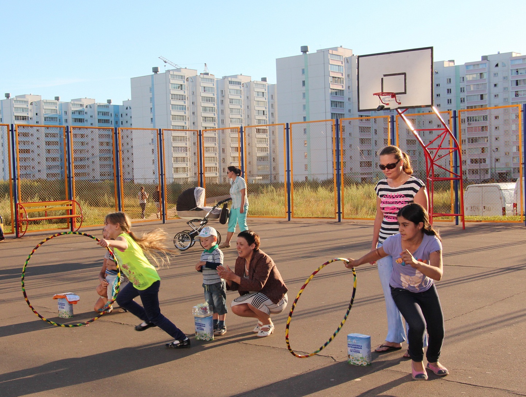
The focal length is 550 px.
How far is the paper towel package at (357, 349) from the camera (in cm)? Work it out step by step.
Endpoints: (359, 333), (359, 365)
True size ≈ 27.6 cm
Apparent size = 365 - 333 = 32 px
Distance from the camera = focal length × true size / apparent size = 550 × 27.6 / 32 = 474.4 cm
